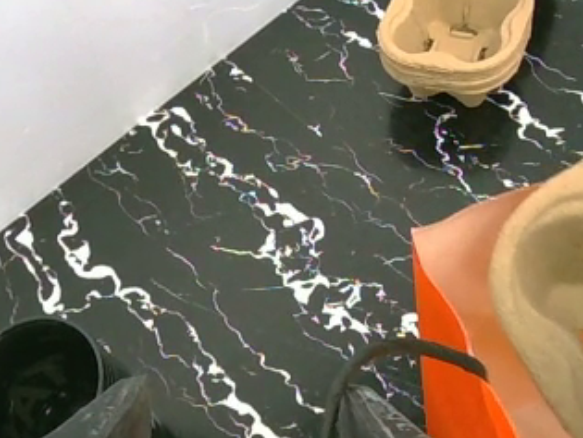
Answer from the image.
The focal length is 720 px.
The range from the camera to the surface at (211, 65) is 27.2 inches.
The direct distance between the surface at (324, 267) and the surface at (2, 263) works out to 11.1 inches.
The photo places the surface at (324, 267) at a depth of 21.7 inches.
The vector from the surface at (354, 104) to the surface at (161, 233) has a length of 7.7 inches.
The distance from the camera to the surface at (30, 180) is 24.6 inches.
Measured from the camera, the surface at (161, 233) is 23.6 inches away.
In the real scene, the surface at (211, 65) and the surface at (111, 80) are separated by 4.2 inches, point to point.
